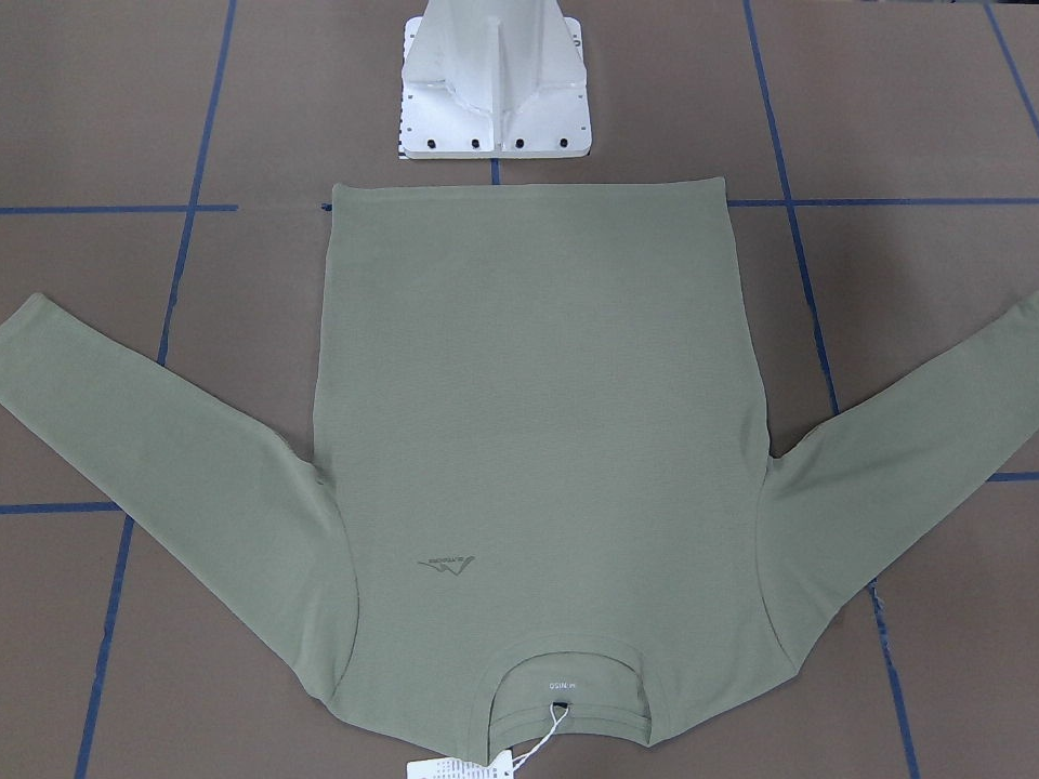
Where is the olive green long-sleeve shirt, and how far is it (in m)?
(541, 435), 0.860 m
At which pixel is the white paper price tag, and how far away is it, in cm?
(501, 766), 71.5 cm
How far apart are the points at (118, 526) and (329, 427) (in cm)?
24.1
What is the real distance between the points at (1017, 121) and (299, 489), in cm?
113.7
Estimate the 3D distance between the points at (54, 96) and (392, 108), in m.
0.467
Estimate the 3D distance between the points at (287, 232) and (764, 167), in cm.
65.6
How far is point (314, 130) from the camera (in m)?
1.036
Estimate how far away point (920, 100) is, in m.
1.119
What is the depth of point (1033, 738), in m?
0.752
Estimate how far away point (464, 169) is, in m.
1.019
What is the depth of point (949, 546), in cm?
82.8
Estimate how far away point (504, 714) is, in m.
0.735
